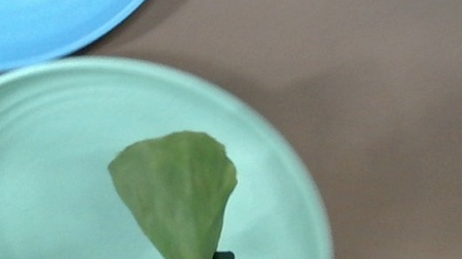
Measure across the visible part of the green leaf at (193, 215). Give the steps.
Actual size ≈ 2.6 cm
Endpoints: (151, 241), (231, 193)
Size in the image = √((231 − 151)² + (241 − 193)²) = 93 px
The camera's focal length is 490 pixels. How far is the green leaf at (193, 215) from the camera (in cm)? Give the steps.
Depth = focal length × actual size / size in the image = 490 × 2.6 / 93 = 13.7 cm
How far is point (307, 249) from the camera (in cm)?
21.7
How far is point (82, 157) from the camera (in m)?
0.228
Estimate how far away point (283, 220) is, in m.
0.221
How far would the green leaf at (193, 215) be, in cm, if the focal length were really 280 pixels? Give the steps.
Depth = focal length × actual size / size in the image = 280 × 2.6 / 93 = 7.8 cm
